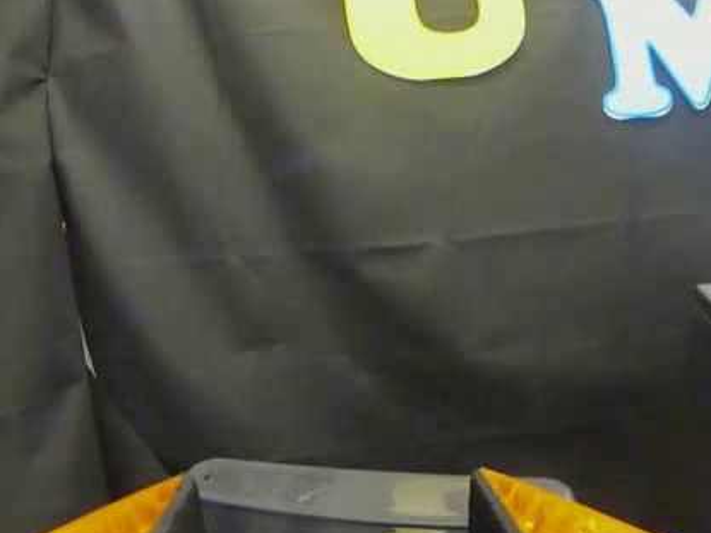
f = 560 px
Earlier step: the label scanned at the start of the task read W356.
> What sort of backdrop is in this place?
A wrinkled black cloth hangs as the backdrop.
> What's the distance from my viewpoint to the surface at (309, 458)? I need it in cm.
90.3 cm, roughly.
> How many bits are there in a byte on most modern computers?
Eight bits
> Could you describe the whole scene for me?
A dark, creased cloth fills most of the view, with a yellow cutout and a blue-edged white one partly visible along the top. At the bottom, the orange-and-black fingers of a gripper reach in on either side of a grey object with a rounded corner and a pale patch.
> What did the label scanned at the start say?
W356
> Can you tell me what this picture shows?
It shows a creased black cloth with parts of a yellow and a white letter-like cutout at the top, and a grey object between two orange-and-black gripper fingers at the bottom.
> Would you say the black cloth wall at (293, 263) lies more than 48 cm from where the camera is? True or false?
True
